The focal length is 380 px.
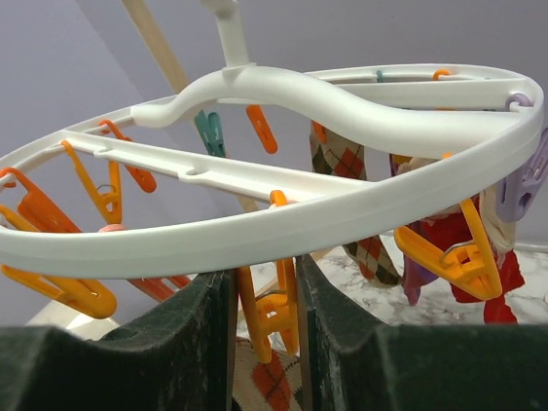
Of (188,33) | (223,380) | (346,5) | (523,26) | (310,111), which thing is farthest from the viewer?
(188,33)

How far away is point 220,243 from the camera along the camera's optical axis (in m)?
0.108

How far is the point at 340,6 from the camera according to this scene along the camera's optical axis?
0.475m

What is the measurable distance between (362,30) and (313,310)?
48.2 cm

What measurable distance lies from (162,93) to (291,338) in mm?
768

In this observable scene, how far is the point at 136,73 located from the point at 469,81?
2.484ft

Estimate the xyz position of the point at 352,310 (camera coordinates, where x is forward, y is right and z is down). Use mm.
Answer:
(86, 18, 24)

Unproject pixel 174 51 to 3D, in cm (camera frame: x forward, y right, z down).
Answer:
(71.7, -18.5, -28.8)

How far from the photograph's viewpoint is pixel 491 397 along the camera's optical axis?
0.028 m

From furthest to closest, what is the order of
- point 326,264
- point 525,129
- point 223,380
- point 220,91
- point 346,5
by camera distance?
point 326,264
point 346,5
point 220,91
point 525,129
point 223,380

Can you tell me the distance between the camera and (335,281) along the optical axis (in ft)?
2.338

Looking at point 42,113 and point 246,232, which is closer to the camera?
point 246,232

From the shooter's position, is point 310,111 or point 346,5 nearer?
point 310,111

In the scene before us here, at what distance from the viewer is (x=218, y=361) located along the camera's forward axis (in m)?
0.097

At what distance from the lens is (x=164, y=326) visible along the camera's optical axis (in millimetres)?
77

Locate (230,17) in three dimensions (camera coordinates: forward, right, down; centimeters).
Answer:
(21.8, -2.5, -10.7)

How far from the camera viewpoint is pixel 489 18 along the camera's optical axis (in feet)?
1.340

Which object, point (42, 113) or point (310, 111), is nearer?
point (310, 111)

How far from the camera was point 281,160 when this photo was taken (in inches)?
33.38

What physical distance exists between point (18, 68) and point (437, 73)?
72.7 cm

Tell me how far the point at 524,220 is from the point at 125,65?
0.811 metres

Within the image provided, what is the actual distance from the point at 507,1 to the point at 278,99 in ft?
1.095

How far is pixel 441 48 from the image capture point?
455 mm
